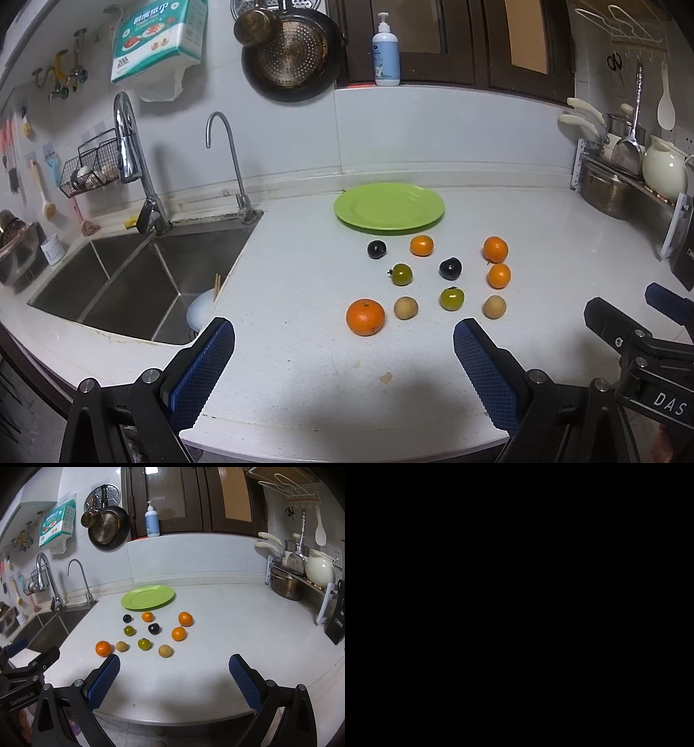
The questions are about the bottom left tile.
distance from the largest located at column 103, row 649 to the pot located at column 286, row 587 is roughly 73 centimetres
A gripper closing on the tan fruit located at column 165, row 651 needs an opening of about 3 centimetres.
